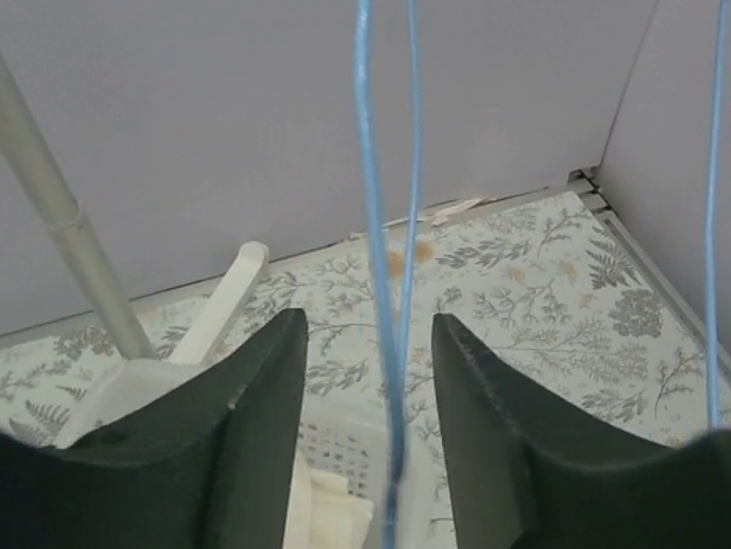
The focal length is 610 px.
As seen in the photo, which lies farther from the camera: the point at <681, 329> or the point at <433, 3>?
=> point at <681, 329>
Tell me the distance from the viewpoint to the point at <375, 97>. Give it in centimetres. Leave out the unit.
=> 58.3
Tell me the distance from the viewpoint to the point at <133, 197>. Give it in centimetres. Leave out the unit.
=> 57.0
